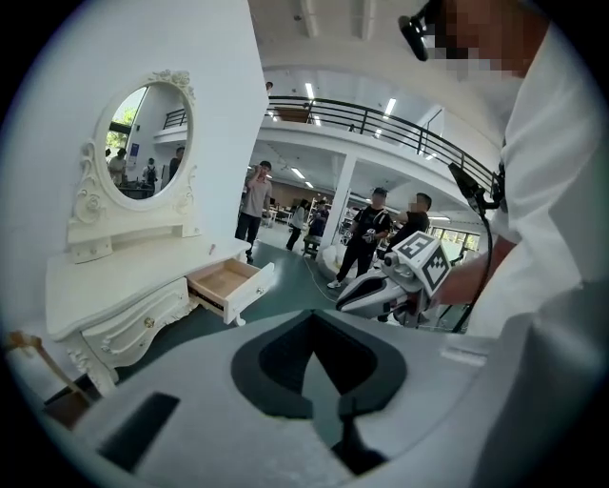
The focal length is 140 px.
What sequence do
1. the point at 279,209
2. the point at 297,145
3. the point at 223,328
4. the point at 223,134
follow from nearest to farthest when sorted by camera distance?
the point at 223,134 → the point at 223,328 → the point at 297,145 → the point at 279,209

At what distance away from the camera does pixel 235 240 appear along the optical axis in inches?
36.15

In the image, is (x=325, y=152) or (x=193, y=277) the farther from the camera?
(x=325, y=152)

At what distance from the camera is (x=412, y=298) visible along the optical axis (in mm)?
191

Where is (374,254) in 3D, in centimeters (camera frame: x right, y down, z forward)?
(113.3, 18.8, 230.1)

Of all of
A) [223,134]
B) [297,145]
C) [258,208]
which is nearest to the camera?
[223,134]

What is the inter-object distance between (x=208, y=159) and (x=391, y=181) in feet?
13.976

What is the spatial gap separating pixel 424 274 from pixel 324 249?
9.633 feet

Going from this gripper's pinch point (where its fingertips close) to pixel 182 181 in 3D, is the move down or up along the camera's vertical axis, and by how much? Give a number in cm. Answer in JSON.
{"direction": "up", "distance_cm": 41.3}

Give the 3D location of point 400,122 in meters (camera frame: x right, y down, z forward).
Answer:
(2.198, -2.864, 2.458)

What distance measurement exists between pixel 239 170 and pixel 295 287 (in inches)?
66.68

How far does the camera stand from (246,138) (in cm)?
107.9

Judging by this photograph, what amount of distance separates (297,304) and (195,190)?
1587 millimetres

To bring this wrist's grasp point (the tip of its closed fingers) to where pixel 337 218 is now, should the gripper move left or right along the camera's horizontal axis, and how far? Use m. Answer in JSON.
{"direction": "right", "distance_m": 0.648}

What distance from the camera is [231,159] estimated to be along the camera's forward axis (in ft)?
3.304

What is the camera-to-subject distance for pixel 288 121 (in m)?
2.727

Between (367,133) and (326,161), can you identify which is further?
(326,161)

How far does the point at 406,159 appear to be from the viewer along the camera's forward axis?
2.581m

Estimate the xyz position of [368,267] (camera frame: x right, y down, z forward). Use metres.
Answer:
(0.971, 0.388, 2.164)

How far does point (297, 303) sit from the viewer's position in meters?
1.729

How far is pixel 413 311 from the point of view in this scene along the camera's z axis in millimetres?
198

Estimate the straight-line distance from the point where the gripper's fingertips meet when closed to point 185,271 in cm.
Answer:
60.0

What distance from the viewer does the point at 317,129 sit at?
269.0 centimetres

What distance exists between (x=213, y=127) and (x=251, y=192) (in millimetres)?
1534

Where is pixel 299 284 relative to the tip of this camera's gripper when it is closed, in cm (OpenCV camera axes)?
(-13.9, 60.6, 211.1)

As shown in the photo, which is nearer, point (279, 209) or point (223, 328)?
point (223, 328)

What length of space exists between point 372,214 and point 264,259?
2.094 metres
